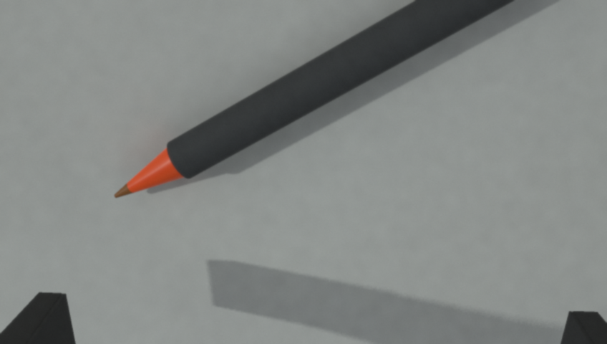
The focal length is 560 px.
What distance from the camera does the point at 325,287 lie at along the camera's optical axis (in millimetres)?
137

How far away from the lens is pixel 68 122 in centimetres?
11.8

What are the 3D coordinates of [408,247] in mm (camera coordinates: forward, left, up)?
(132, -25, -18)

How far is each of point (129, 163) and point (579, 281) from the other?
0.362 ft

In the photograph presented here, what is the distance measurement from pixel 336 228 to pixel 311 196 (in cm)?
1.0

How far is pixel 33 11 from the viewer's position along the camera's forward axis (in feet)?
0.352

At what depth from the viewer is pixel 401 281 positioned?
0.446 ft

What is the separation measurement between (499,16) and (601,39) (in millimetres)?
21

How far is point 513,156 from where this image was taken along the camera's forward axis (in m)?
0.121

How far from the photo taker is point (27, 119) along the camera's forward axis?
0.117 meters

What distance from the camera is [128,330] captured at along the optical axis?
143mm

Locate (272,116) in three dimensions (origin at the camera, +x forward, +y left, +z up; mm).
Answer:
(107, 6, 11)

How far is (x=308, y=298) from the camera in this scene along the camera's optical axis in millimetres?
138

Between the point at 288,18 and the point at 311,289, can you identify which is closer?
the point at 288,18

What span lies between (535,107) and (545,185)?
0.76 inches

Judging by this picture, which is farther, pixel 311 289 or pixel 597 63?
pixel 311 289
